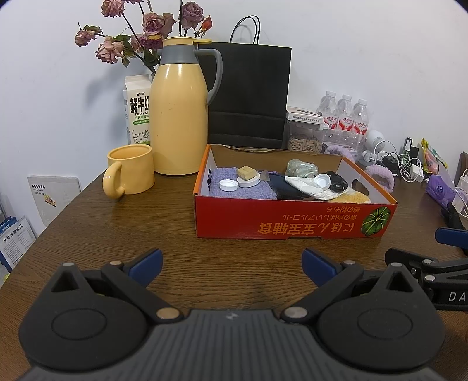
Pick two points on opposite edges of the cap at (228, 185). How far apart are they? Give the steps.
Physical size ≈ 3.1 cm
Edges: (218, 185), (237, 185)
Size in the image = 237 − 218 = 19 px
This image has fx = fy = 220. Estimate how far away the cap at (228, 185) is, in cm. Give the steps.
Depth = focal length × physical size / size in the image = 220 × 3.1 / 19 = 35.9 cm
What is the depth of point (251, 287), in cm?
23.5
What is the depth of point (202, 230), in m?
0.30
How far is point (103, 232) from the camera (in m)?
0.30
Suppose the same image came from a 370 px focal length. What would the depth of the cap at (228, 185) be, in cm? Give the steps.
Depth = focal length × physical size / size in the image = 370 × 3.1 / 19 = 60.4 cm
